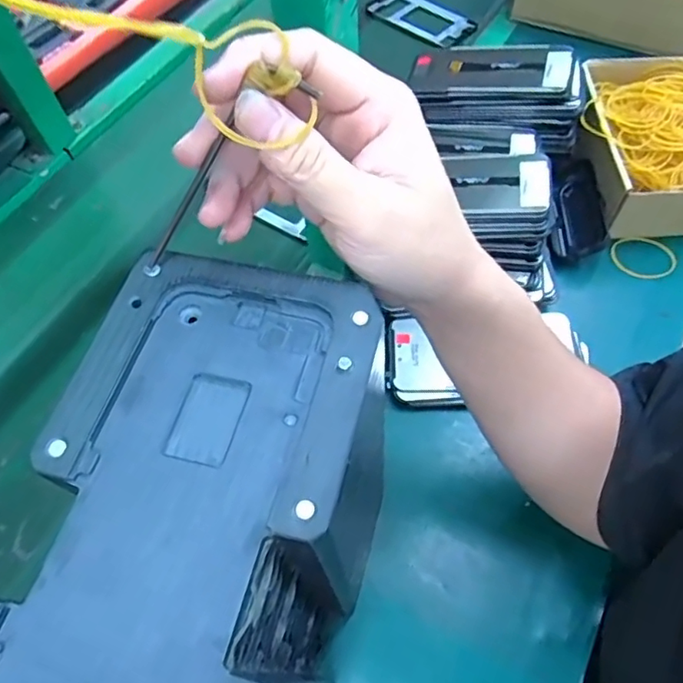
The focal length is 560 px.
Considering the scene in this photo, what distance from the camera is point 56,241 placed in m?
0.64

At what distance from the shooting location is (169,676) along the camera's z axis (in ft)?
0.55

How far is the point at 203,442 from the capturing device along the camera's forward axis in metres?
0.21

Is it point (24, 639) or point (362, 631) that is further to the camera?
point (362, 631)

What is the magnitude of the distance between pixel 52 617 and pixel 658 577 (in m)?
0.30

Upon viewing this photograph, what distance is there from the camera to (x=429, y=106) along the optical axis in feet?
1.88

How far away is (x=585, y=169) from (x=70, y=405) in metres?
0.53

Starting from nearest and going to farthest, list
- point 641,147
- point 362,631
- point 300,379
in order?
point 300,379, point 362,631, point 641,147

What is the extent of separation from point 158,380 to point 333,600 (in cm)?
26.1

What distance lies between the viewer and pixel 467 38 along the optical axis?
2.567ft

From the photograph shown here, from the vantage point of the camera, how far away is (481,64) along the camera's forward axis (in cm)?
56.5

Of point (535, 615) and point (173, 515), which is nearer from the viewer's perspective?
point (173, 515)

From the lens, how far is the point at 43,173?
0.66 m

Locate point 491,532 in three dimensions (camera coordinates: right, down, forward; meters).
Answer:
(0.118, 0.150, 0.438)

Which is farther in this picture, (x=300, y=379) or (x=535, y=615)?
(x=535, y=615)

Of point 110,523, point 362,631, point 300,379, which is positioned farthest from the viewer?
point 362,631

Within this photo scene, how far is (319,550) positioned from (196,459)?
24.7 centimetres

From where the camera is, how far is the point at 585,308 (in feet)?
1.75

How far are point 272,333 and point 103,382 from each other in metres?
0.07

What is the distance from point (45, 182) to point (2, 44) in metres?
0.14

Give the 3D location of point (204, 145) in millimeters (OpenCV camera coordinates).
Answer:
(-50, -72, 203)

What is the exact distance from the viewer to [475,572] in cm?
42.3

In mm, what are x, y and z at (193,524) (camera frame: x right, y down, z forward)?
(-51, 62, 191)
